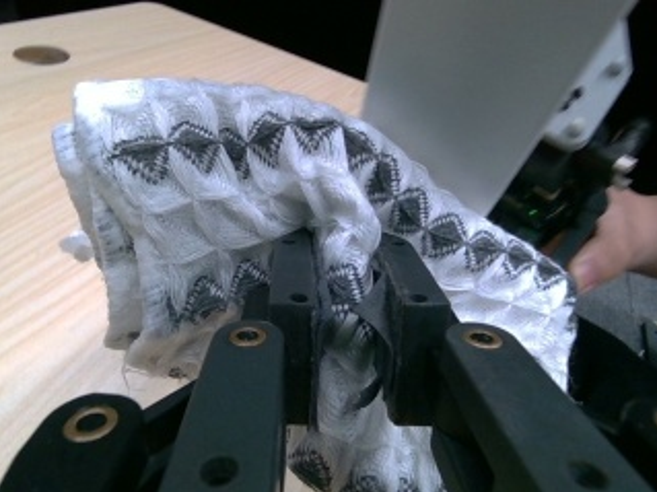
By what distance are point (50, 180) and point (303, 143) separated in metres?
0.268

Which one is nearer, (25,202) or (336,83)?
(25,202)

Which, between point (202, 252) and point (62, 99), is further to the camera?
point (62, 99)

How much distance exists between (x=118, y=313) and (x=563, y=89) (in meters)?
0.114

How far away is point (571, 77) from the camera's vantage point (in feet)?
0.343

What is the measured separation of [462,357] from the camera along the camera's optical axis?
6.7 cm

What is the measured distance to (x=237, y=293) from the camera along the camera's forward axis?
10.1 centimetres

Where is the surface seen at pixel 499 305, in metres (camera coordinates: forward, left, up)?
(0.112, -0.042, -0.015)

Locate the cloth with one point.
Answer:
(217, 176)

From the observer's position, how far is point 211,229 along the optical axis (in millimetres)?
92

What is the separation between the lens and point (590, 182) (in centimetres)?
21.0

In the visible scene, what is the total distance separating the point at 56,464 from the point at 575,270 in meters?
0.240

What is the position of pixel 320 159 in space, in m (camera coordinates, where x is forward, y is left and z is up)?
(0.094, 0.002, 0.018)

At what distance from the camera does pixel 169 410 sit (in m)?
0.066

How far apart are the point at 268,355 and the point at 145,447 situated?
2.1 cm

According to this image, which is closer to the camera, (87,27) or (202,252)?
(202,252)

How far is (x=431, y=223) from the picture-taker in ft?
0.336

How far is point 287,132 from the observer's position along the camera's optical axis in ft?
0.300
